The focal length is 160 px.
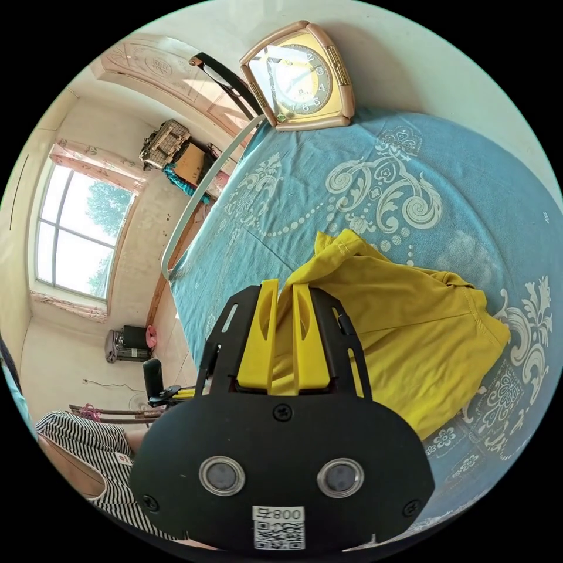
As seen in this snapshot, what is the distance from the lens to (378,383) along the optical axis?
182mm

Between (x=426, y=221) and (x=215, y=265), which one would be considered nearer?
(x=426, y=221)

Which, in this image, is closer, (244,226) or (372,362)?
(372,362)

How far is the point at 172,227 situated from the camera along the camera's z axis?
2.427 m

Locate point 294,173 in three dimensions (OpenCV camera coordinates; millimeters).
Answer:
(29, -318, 403)

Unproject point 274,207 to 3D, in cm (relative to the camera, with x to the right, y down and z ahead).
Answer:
(-2.6, -21.6, 41.9)

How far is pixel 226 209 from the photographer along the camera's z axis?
582 mm

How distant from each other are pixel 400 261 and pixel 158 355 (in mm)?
3967

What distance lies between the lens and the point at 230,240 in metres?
0.508

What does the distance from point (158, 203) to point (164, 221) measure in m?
0.356

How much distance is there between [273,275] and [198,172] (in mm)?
2219

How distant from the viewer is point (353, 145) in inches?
11.95

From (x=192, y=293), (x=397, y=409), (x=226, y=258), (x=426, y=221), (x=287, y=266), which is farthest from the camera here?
(x=192, y=293)

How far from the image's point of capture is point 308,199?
0.356 meters

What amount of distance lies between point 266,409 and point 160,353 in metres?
3.683

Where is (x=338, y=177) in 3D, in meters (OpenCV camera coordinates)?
(0.125, -0.247, 0.316)

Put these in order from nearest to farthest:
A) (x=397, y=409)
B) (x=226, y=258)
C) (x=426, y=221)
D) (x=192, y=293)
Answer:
1. (x=397, y=409)
2. (x=426, y=221)
3. (x=226, y=258)
4. (x=192, y=293)

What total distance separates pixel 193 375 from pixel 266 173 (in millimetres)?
2186

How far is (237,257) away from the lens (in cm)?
46.4

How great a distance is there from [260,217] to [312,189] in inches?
6.51

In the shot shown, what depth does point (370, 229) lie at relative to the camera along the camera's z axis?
0.259 meters

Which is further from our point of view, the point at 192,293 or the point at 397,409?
the point at 192,293

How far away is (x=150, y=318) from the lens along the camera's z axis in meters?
3.065
